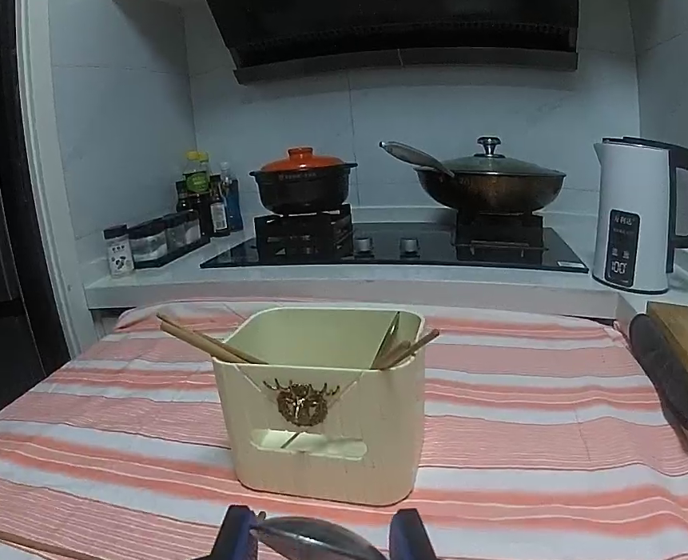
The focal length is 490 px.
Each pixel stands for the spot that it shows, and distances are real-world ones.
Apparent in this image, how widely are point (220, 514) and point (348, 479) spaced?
4.43 inches

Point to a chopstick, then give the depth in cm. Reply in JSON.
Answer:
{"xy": [1, 534], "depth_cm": 31.4}

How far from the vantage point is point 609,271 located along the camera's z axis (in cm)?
71.6

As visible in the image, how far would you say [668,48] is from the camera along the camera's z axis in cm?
83.3

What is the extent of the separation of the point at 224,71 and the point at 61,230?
72.2 centimetres

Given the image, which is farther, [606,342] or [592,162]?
[592,162]

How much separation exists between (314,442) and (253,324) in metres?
0.140

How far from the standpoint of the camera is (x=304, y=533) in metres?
0.105

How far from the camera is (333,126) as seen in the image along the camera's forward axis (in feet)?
4.354

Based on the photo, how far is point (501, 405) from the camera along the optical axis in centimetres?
50.0

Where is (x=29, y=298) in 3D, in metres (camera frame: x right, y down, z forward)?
(-0.684, 0.006, 0.923)

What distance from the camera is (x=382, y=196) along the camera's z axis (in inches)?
53.37

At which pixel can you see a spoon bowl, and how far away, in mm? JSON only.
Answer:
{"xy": [322, 548], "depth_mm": 102}

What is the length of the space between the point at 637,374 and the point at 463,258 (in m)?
0.416

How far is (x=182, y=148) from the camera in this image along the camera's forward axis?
4.404 feet

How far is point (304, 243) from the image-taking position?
1.060 m

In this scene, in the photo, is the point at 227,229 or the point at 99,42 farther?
the point at 227,229

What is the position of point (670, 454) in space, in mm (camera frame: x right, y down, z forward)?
(321, 148, 377)

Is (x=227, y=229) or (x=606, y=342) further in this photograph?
(x=227, y=229)
